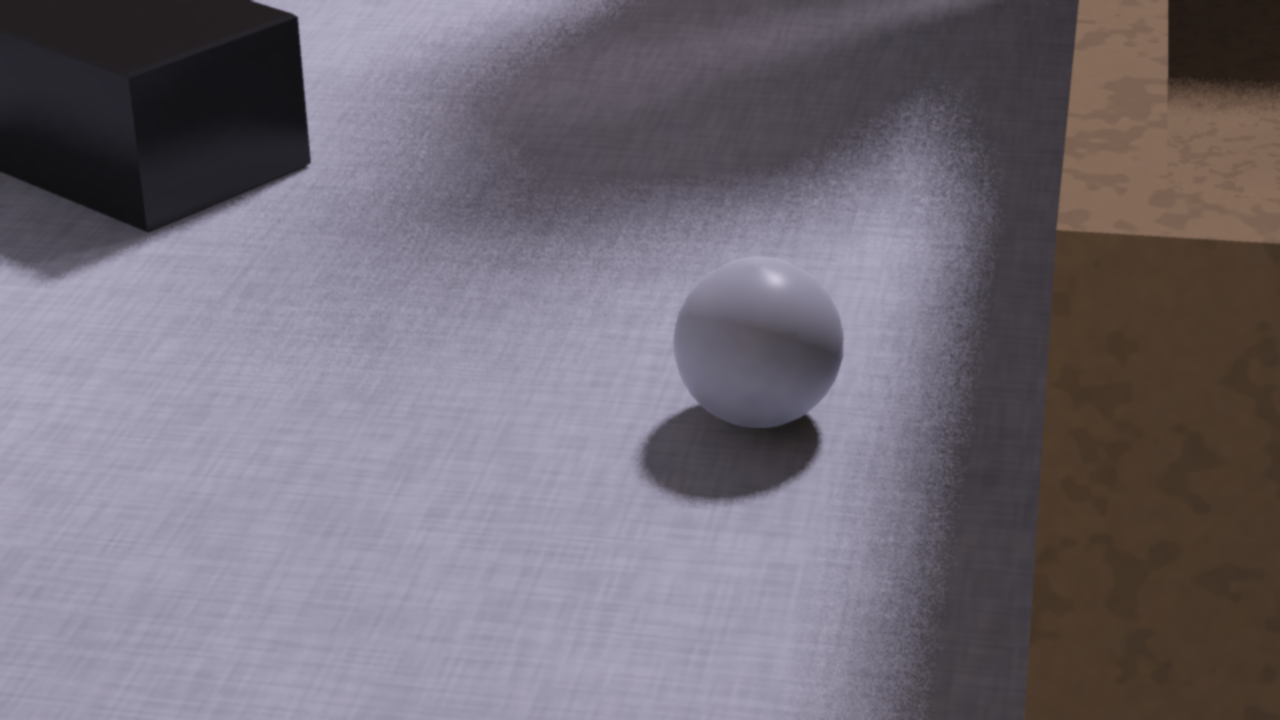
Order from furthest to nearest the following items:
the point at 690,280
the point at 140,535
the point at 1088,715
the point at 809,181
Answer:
the point at 809,181
the point at 690,280
the point at 140,535
the point at 1088,715

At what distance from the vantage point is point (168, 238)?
0.432 m

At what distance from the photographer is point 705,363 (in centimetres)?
35.5

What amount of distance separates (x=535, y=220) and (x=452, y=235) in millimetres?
15

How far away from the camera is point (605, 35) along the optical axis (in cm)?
51.8

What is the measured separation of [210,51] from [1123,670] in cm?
30.3

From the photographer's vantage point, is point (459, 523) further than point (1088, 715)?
Yes

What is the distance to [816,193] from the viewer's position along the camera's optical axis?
0.444 metres

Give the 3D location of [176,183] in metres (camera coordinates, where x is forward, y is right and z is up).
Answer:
(0.435, -0.082, 0.031)

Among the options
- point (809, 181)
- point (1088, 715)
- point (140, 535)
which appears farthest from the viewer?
point (809, 181)

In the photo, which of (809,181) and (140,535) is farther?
(809,181)

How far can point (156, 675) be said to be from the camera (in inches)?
12.36

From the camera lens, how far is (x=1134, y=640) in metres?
0.156

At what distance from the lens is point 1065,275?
146 millimetres

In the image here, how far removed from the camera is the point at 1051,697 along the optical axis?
0.160 meters

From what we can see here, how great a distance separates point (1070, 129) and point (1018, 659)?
16.6cm

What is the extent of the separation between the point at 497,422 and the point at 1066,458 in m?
0.225

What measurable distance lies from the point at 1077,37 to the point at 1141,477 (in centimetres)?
3.7

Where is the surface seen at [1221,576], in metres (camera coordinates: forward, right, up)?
(0.153, 0.036, -0.014)

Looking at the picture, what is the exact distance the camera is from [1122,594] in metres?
0.155

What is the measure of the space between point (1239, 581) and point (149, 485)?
0.231 m

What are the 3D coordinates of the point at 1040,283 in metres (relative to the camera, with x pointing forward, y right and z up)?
(0.409, 0.067, 0.013)

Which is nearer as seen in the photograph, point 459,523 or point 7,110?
point 459,523
